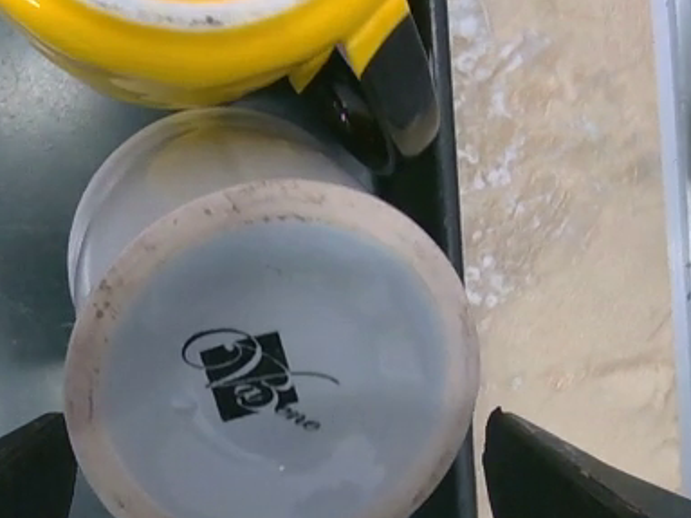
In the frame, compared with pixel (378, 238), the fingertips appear lower.
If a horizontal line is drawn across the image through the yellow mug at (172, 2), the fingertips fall below it.
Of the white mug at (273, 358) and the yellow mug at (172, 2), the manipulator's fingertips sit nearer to the white mug.
